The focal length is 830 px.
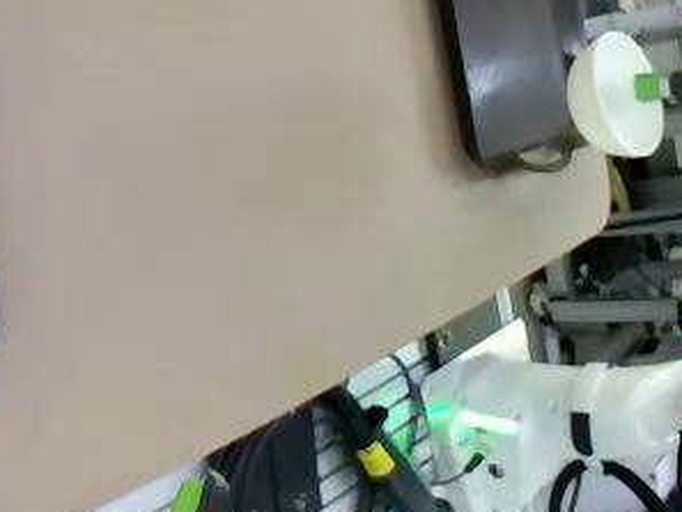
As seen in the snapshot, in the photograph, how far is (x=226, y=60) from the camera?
57.0 centimetres

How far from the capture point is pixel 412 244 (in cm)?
72.4

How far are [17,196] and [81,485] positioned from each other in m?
0.177

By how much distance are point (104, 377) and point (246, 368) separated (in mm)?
117

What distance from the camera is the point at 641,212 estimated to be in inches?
98.76

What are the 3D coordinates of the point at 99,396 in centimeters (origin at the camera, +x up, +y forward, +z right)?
(-8.8, 49.5, -14.8)

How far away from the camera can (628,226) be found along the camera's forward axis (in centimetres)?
254.8

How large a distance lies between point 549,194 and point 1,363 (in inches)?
25.58

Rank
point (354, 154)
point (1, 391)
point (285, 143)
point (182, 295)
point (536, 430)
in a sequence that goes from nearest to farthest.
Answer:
point (1, 391)
point (182, 295)
point (285, 143)
point (354, 154)
point (536, 430)

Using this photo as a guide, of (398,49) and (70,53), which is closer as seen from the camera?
(70,53)

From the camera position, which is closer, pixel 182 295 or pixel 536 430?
pixel 182 295

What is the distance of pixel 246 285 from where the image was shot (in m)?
0.586

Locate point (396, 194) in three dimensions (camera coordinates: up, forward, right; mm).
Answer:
(53, 710, 47)

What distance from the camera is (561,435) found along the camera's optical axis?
93.6cm

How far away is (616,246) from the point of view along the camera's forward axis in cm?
274.7

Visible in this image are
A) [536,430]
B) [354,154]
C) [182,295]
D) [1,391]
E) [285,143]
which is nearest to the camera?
[1,391]

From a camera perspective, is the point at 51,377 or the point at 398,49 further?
the point at 398,49

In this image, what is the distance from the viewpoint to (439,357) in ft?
3.361

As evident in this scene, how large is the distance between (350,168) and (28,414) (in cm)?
32.6

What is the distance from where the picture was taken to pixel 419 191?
0.732 meters

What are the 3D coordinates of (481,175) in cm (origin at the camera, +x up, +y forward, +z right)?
(7.8, 81.1, 13.8)

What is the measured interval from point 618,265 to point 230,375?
2408mm

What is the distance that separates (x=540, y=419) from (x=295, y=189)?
47.9 centimetres
